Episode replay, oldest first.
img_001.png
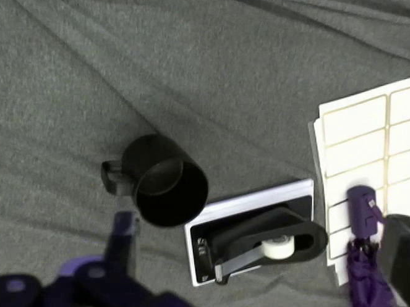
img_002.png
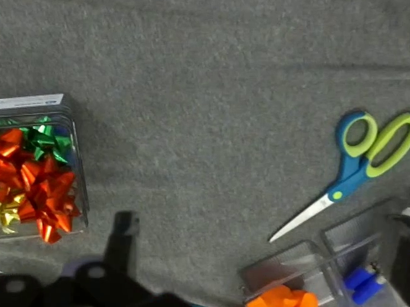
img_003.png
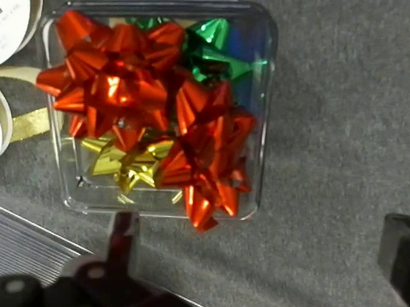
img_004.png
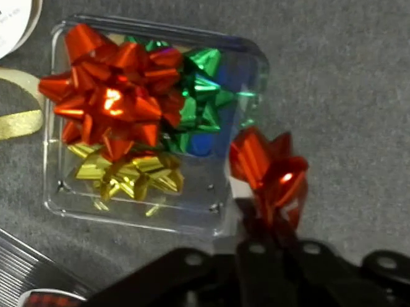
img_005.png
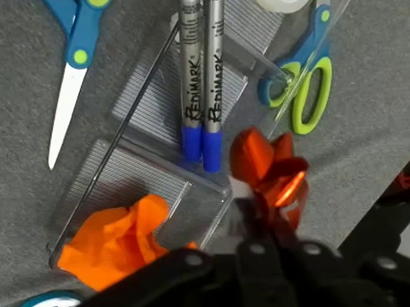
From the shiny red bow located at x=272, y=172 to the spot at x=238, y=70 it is 276 mm.
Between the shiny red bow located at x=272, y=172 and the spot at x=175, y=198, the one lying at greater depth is the spot at x=175, y=198.
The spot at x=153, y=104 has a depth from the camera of 393 mm.
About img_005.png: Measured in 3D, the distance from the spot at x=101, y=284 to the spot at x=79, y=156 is 107 mm.
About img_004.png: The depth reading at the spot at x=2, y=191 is 338 mm.
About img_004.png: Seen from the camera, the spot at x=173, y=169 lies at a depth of 234 mm.
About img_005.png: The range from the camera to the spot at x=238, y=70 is 424 mm.
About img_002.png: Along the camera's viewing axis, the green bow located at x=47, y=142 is 354 mm out.
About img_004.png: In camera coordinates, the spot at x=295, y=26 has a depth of 297 mm.
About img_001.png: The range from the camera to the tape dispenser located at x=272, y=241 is 573 mm.
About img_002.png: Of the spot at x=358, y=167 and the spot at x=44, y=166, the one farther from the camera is the spot at x=358, y=167.
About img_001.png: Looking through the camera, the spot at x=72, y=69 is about 488 mm away.
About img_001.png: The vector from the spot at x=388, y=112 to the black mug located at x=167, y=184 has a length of 323 mm.
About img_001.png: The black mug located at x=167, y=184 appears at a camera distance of 535 mm.
